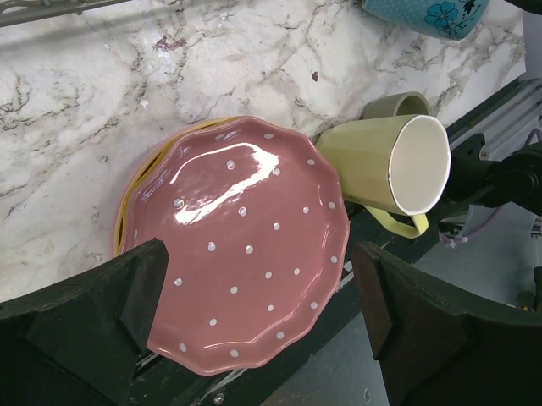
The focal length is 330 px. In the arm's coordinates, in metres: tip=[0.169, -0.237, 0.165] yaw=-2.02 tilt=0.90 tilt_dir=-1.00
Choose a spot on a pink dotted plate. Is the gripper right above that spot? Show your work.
Pink dotted plate: at (241, 199)
Going straight down, the gripper lands at: (184, 216)
Offset right in the picture ≈ 0.045 m
Offset up in the picture ≈ 0.010 m
Picture right, in the arm's axes = (cos(yaw), sin(yaw)) = (cos(-2.02), sin(-2.02)) = (-0.434, -0.901)
Picture up, in the arm's axes = (-sin(yaw), cos(yaw)) = (0.901, -0.434)
Move = offset right * picture right + offset up * picture up = 0.045 * (-0.434, -0.901) + 0.010 * (0.901, -0.434) = (-0.011, -0.045) m
New position = tip + move = (0.169, -0.237) + (-0.011, -0.045) = (0.158, -0.282) m
Length of the move = sqrt((-0.011)^2 + (-0.045)^2) = 0.046 m
Lined up (within 0.02 m)? 0.046 >= 0.02, so no
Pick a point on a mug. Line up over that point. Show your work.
Mug: at (398, 171)
Going straight down, the gripper lands at: (184, 216)
Offset right in the picture ≈ 0.179 m
Offset up in the picture ≈ 0.030 m
Picture right, in the arm's axes = (cos(yaw), sin(yaw)) = (cos(-2.02), sin(-2.02)) = (-0.434, -0.901)
Picture up, in the arm's axes = (-sin(yaw), cos(yaw)) = (0.901, -0.434)
Move = offset right * picture right + offset up * picture up = 0.179 * (-0.434, -0.901) + 0.030 * (0.901, -0.434) = (-0.051, -0.174) m
New position = tip + move = (0.169, -0.237) + (-0.051, -0.174) = (0.118, -0.411) m
Length of the move = sqrt((-0.051)^2 + (-0.174)^2) = 0.181 m
Already lined up (within 0.02 m)? 0.181 >= 0.02, so no
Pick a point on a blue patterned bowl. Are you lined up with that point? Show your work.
Blue patterned bowl: at (450, 20)
Going straight down, the gripper lands at: (184, 216)
Offset right in the picture ≈ 0.245 m
Offset up in the picture ≈ 0.168 m
Picture right, in the arm's axes = (cos(yaw), sin(yaw)) = (cos(-2.02), sin(-2.02)) = (-0.434, -0.901)
Picture up, in the arm's axes = (-sin(yaw), cos(yaw)) = (0.901, -0.434)
Move = offset right * picture right + offset up * picture up = 0.245 * (-0.434, -0.901) + 0.168 * (0.901, -0.434) = (0.045, -0.294) m
New position = tip + move = (0.169, -0.237) + (0.045, -0.294) = (0.214, -0.531) m
Length of the move = sqrt(0.045^2 + (-0.294)^2) = 0.297 m
Lined up (within 0.02 m)? 0.297 >= 0.02, so no
